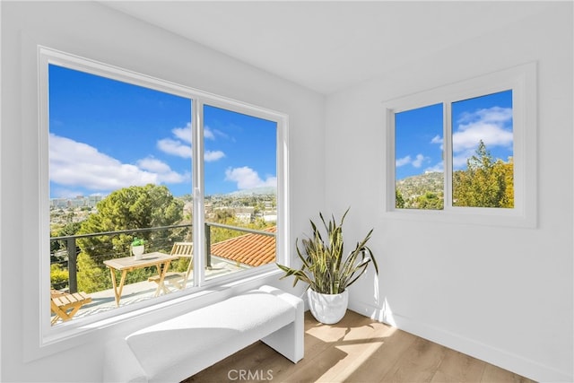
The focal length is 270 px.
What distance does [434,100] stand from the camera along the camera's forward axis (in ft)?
7.98

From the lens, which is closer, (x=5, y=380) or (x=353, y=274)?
(x=5, y=380)

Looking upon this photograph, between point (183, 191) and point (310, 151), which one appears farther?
point (310, 151)

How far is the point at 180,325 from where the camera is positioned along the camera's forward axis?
1780mm

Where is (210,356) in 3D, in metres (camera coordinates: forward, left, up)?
(1.64, 0.47, -1.01)

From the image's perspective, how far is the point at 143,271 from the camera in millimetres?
2021

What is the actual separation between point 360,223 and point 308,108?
1.44 metres

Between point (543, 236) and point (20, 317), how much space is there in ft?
10.7

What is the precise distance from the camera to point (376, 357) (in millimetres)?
2199

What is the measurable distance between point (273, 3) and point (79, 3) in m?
1.18

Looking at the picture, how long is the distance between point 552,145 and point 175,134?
2720mm

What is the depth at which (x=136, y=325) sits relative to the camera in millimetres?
1816

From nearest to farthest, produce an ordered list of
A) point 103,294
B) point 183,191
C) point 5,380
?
point 5,380
point 103,294
point 183,191

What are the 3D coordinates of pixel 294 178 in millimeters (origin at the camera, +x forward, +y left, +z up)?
(2975, -84, 139)

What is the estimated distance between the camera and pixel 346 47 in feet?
7.30

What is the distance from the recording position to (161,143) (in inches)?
82.7

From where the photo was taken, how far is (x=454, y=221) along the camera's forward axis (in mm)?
2275

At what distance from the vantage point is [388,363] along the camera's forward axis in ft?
6.96

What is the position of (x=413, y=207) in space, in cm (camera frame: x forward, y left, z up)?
(270, -126, -16)

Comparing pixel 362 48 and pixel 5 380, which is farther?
pixel 362 48

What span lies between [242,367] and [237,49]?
2.57 meters

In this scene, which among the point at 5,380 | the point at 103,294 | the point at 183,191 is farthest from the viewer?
the point at 183,191

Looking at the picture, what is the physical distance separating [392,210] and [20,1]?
122 inches
